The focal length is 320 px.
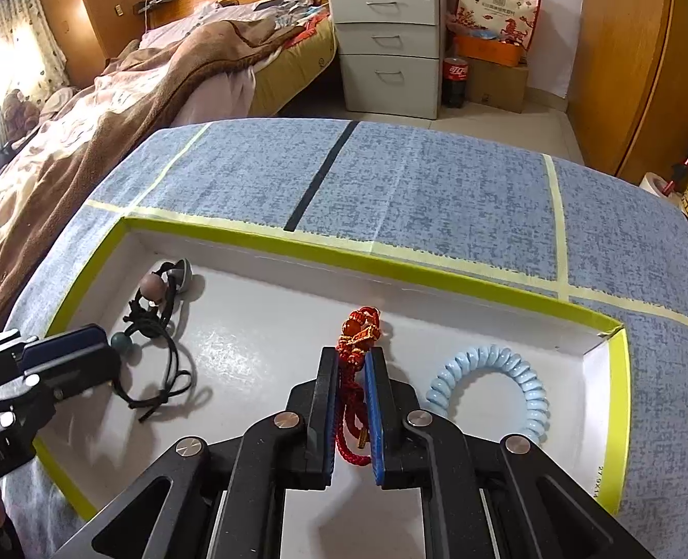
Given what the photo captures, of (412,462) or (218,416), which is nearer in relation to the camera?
(412,462)

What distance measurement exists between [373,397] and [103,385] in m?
0.155

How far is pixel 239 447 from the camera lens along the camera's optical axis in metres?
0.068

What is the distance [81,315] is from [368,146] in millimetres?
226

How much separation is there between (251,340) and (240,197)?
0.350ft

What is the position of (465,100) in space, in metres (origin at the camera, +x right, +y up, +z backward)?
(0.545, 0.806, -1.190)

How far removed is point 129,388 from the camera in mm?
134

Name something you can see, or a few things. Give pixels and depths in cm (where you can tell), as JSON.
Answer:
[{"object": "red knotted cord ornament", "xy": [359, 329]}, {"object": "light blue coil tie", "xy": [491, 386]}, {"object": "bed", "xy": [120, 87]}, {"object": "pink bead", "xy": [153, 286], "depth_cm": 15.1}, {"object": "blue cloth table", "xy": [455, 190], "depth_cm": 17.8}]

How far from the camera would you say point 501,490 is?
58mm

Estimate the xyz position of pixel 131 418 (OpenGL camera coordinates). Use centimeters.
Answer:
(-10.9, -7.1, -12.4)

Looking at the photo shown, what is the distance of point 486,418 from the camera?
0.359ft

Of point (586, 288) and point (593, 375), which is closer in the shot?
point (593, 375)

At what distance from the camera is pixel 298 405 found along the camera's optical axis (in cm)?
8.9

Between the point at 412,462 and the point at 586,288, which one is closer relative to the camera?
the point at 412,462

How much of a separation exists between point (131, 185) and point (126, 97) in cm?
76.9

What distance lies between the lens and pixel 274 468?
0.204 feet

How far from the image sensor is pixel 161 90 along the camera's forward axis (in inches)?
20.00

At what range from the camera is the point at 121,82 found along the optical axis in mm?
864
